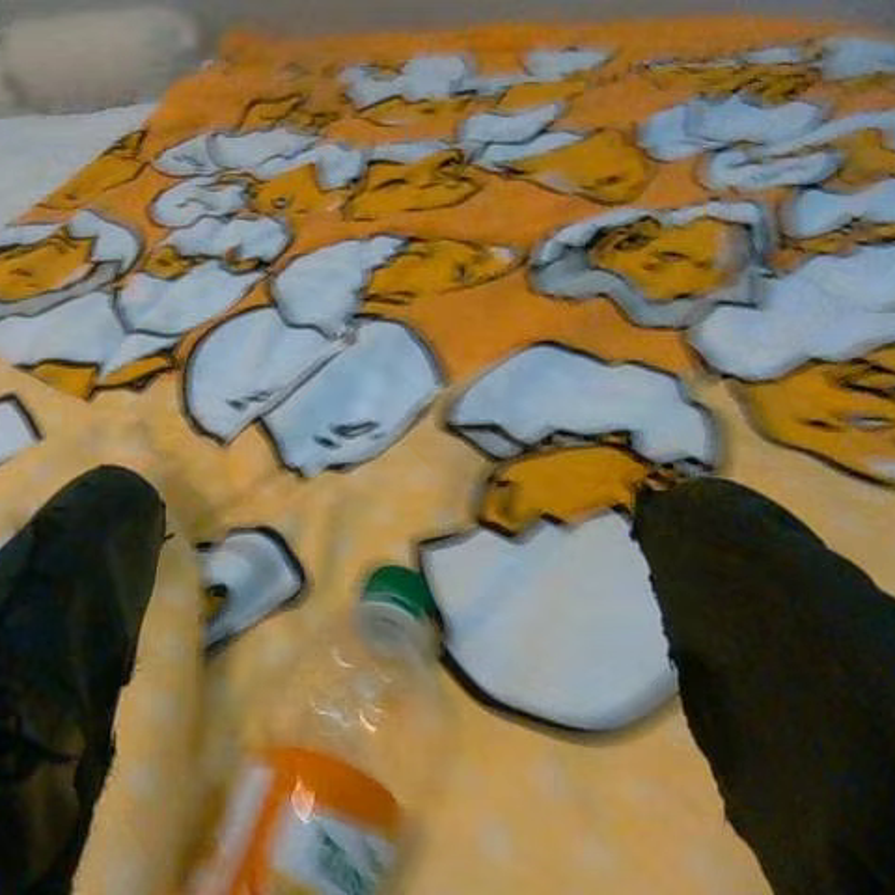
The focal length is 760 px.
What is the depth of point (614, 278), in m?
0.482
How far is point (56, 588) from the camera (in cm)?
7.3
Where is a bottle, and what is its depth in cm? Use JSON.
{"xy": [317, 785], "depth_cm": 20.4}
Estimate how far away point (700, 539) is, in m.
0.088
